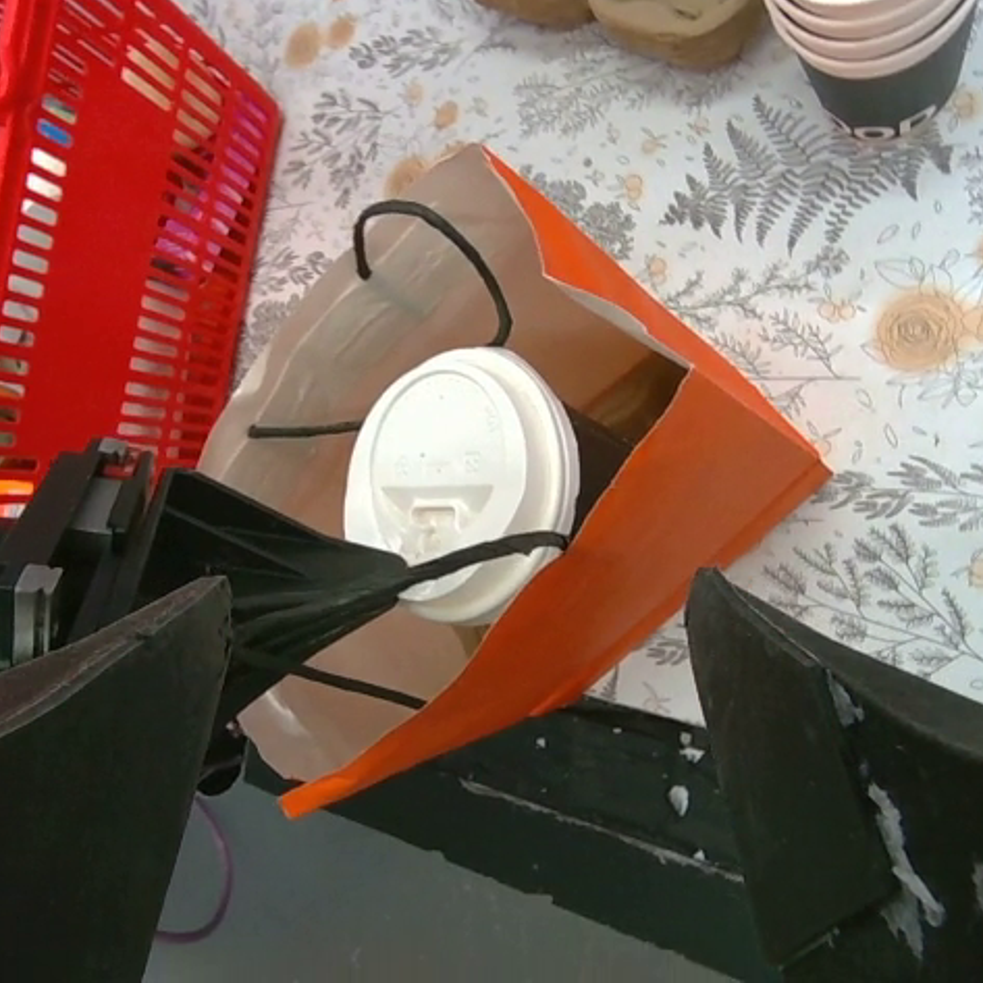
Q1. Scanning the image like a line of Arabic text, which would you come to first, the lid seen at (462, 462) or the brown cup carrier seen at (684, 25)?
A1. The brown cup carrier

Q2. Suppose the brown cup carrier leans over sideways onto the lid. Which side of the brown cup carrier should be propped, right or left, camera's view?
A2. Left

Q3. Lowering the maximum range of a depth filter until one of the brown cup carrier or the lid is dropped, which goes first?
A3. The brown cup carrier

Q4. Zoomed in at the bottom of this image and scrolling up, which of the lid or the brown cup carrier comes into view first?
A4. The lid

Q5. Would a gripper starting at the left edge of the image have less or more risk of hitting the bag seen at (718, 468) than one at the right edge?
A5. Less

